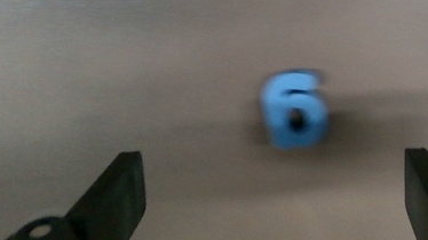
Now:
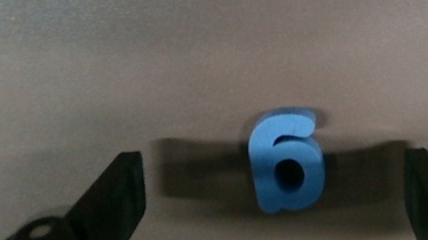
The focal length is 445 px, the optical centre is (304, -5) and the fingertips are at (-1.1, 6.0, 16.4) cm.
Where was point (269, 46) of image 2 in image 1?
[277, 23]
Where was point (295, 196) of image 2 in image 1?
[304, 136]
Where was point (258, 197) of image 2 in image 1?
[270, 137]
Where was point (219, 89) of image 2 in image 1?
[237, 55]
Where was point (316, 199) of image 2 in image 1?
[322, 139]
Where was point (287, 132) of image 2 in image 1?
[295, 87]
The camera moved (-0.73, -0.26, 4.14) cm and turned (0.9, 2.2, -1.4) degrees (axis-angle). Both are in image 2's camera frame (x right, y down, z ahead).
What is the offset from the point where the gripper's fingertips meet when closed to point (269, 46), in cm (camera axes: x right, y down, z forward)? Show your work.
In image 1: (277, 23)
Lens distortion: small
Corrected for the turn = (277, 23) rotated by (-0.9, -2.2, 1.4) degrees = (259, 29)
Shift in y = 29 - 46 = -17 px
Pixels from centre = 29 - (-5) = 34 px
Depth = (focal length · move down - pixels from centre · move ahead) / shift = (445 · (-0.26) - 34 · 4.14) / (-17) = (-115.7 - 140.76) / (-17) = -256.46 / (-17) = 15.1 cm
Right of the camera = (x - centre x) · depth / focal length = (269 - 304) · 15.1 / 445 = -1.2 cm
Down from the camera = (y - centre y) · depth / focal length = (46 - (-5)) · 15.1 / 445 = 1.7 cm
Offset = (right, down, depth) - fingertips = (-1.2, 1.7, 15.1) - (-1.1, 6.0, 16.4) = (-0.1, -4.3, -1.3) cm
If I closed now, would that point be between the fingertips? no
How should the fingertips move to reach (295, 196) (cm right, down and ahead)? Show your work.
In image 1: (304, 136)
Lens distortion: small
Corrected for the turn = (304, 136) rotated by (-0.9, -2.2, 1.4) degrees = (283, 144)
Shift in y = 144 - 196 = -52 px
Pixels from centre = 144 - (-5) = 149 px
Depth = (focal length · move down - pixels from centre · move ahead) / shift = (445 · (-0.26) - 149 · 4.14) / (-52) = (-115.7 - 616.86) / (-52) = -732.56 / (-52) = 14.1 cm
Right of the camera = (x - centre x) · depth / focal length = (295 - 304) · 14.1 / 445 = -0.3 cm
Down from the camera = (y - centre y) · depth / focal length = (196 - (-5)) · 14.1 / 445 = 6.4 cm
Offset = (right, down, depth) - fingertips = (-0.3, 6.4, 14.1) - (-1.1, 6.0, 16.4) = (0.8, 0.4, -2.3) cm
If I closed now, would that point be between the fingertips? yes
